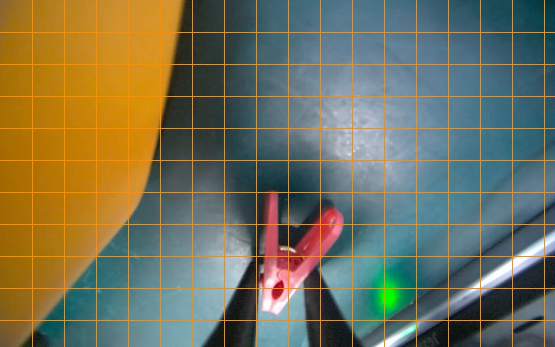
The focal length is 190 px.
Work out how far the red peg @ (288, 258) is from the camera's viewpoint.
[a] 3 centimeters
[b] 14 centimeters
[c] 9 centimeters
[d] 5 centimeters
[c]
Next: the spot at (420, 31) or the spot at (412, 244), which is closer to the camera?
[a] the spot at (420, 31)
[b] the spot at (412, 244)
[a]
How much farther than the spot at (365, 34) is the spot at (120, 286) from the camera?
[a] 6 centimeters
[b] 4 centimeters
[b]
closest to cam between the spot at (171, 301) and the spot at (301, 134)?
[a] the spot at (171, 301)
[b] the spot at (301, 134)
[b]
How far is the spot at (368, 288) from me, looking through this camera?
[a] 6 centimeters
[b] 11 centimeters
[b]
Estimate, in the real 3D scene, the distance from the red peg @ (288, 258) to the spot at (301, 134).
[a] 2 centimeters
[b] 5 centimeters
[b]
